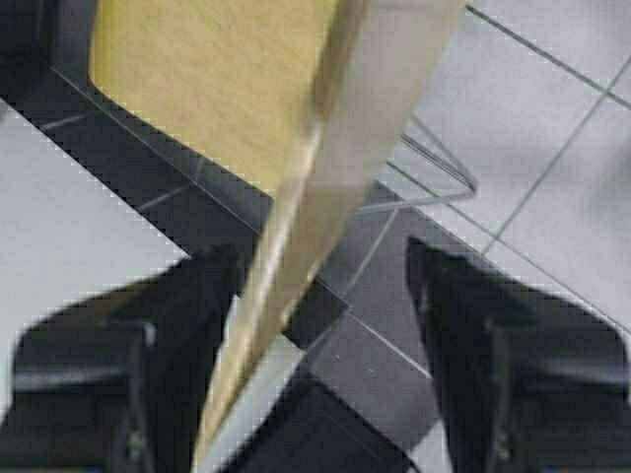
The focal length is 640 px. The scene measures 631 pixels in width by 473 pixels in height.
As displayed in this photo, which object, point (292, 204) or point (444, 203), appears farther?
point (444, 203)

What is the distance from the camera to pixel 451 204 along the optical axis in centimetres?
108.7

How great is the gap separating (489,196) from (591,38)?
28.8cm

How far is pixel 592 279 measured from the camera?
1021 mm

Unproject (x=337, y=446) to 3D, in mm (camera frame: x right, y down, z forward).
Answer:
(-13, 452, 1282)

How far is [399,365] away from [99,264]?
0.593 metres

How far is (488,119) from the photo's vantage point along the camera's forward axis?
1.001 metres

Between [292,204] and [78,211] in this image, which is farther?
[78,211]

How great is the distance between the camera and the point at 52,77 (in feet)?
4.523

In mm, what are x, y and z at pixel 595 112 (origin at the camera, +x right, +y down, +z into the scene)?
(365, -160, 921)

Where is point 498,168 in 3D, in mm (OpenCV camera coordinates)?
(248, -89, 1023)

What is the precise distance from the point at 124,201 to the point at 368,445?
2.305ft

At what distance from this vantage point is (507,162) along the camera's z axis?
101.1cm

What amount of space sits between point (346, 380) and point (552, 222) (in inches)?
22.66

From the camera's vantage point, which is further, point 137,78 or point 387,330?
point 387,330

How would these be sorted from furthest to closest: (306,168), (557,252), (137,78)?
(557,252)
(137,78)
(306,168)

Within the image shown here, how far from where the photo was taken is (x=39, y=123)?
4.156ft

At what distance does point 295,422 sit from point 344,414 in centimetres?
11.8

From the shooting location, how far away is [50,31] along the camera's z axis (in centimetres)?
136.6

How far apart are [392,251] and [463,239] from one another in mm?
141

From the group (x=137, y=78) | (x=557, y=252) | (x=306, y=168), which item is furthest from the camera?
(x=557, y=252)

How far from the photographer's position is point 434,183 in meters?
1.085

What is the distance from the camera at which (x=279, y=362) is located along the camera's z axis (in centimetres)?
109.4
